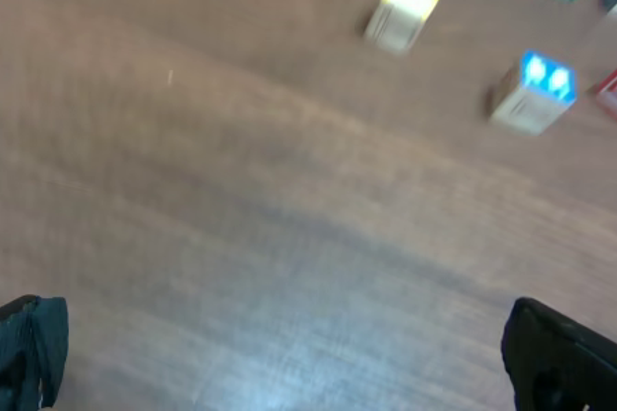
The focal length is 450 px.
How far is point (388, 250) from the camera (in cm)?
19.5
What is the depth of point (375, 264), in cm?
19.0
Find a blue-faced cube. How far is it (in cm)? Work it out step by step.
Location: (533, 95)
Edge pixels: (510, 125), (560, 63)
Size in pixels = √((560 - 510)² + (125 - 63)²) = 80 px
Physical size ≈ 4.4 cm
Depth = focal length × physical size / size in pixels = 450 × 4.4 / 80 = 24.8 cm
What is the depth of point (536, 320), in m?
0.08
